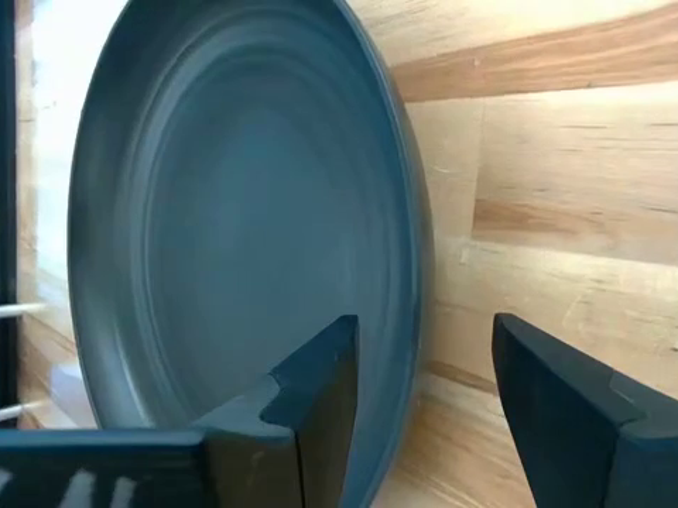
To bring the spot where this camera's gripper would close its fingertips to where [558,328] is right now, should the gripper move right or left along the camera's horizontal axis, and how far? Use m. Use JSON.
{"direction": "right", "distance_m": 0.040}

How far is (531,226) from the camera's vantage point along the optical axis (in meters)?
0.130

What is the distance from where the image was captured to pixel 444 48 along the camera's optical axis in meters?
0.150

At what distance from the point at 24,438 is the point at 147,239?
249 millimetres

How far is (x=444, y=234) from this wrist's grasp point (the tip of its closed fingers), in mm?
52

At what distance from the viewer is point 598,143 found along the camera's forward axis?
0.117 metres

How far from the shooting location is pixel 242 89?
0.694 feet

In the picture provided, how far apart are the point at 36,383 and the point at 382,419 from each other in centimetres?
45.0

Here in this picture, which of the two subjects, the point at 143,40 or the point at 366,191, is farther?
the point at 143,40

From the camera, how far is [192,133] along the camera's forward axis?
0.792 ft

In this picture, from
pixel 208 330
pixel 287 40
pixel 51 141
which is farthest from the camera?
pixel 51 141

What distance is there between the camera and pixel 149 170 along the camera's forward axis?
0.877ft

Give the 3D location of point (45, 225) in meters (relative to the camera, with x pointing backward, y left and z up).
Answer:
(-0.447, 0.264, 0.026)

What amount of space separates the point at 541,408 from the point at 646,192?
0.227ft

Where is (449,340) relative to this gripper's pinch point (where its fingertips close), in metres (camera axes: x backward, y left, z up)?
(-0.043, -0.014, -0.010)

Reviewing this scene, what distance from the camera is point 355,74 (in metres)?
0.163

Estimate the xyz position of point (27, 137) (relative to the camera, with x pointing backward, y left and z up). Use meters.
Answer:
(-0.479, 0.300, 0.113)

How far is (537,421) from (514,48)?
0.356ft

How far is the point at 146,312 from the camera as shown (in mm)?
272

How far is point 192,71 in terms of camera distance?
0.234 m

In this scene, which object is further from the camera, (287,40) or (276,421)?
(287,40)

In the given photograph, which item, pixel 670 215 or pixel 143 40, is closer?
pixel 670 215

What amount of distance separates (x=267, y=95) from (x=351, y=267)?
0.085 meters

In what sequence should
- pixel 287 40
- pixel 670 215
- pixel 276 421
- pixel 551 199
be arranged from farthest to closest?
1. pixel 287 40
2. pixel 551 199
3. pixel 670 215
4. pixel 276 421

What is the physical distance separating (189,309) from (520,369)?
7.78 inches

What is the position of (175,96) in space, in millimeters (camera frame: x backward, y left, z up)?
(-246, 83, 81)

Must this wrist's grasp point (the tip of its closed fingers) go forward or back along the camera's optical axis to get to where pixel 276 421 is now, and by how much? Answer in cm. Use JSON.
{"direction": "back", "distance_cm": 4.6}
